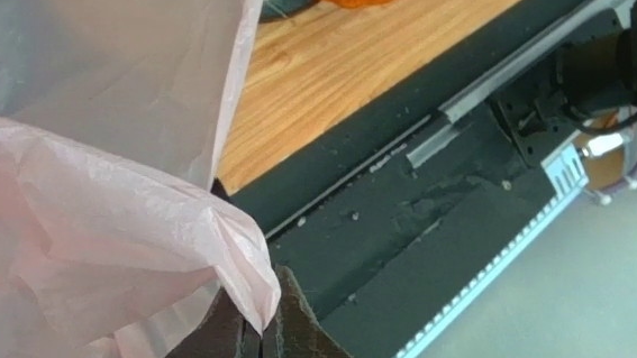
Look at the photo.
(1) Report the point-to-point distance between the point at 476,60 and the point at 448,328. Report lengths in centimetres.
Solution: about 21.7 cm
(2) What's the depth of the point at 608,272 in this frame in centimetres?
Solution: about 65.3 cm
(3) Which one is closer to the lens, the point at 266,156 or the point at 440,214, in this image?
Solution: the point at 266,156
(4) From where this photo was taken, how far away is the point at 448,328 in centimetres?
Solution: about 53.4 cm
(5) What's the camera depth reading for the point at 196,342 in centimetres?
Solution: about 10.2 cm
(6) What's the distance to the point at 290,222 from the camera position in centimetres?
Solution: about 47.5 cm
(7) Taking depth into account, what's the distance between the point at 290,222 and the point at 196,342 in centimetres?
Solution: about 37.3 cm
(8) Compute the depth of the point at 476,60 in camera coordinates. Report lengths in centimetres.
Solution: about 60.1 cm
